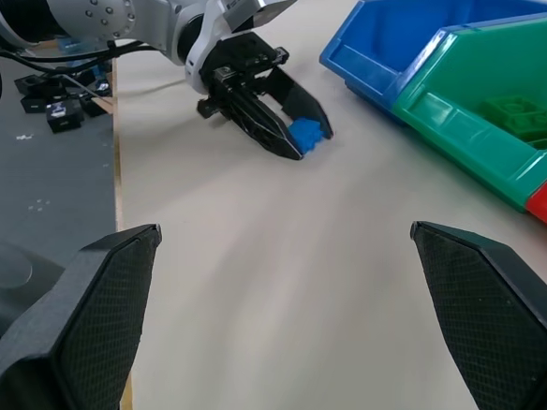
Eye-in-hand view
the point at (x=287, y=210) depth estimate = 23.7 cm.
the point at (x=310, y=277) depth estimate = 19.5 cm.
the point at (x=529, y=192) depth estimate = 20.1 cm.
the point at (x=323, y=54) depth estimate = 35.6 cm.
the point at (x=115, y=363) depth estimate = 7.1 cm.
